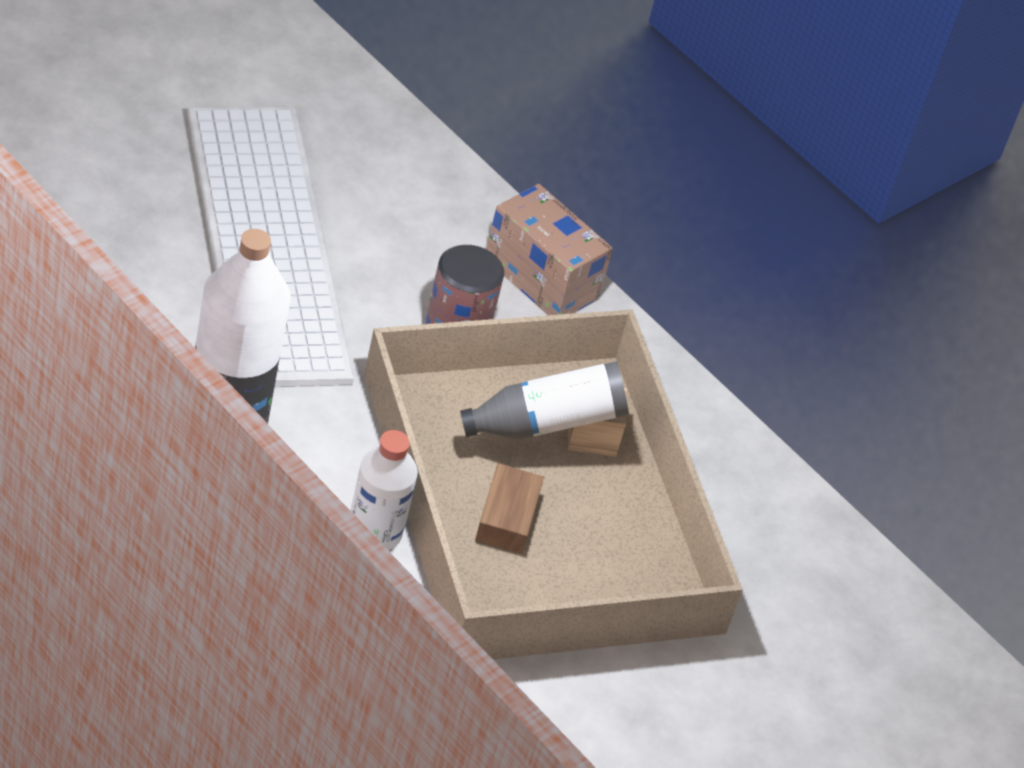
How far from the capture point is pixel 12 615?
2.999 meters

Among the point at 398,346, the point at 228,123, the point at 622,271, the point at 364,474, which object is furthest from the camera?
the point at 622,271

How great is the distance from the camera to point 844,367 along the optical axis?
4318mm

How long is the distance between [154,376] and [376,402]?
0.701m

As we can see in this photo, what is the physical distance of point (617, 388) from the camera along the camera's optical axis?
316.9cm

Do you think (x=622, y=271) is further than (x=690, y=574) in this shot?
Yes

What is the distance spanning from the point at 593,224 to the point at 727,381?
344mm

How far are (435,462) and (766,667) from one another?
1.380ft

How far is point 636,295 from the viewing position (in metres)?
4.342

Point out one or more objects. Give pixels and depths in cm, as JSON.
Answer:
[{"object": "keyboard", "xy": [281, 202], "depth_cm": 342.0}, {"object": "bottle", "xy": [550, 404], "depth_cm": 316.9}]

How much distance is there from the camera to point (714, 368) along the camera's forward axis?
168.08 inches

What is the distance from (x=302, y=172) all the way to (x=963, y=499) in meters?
1.207

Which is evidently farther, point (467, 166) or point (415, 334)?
point (467, 166)

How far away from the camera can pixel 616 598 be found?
303.4cm

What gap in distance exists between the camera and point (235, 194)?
341.5cm

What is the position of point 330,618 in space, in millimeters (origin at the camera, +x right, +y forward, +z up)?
(-152, 2493, -196)

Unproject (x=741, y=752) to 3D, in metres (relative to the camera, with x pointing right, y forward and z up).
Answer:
(0.233, 3.025, -0.374)

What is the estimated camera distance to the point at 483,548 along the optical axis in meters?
3.142
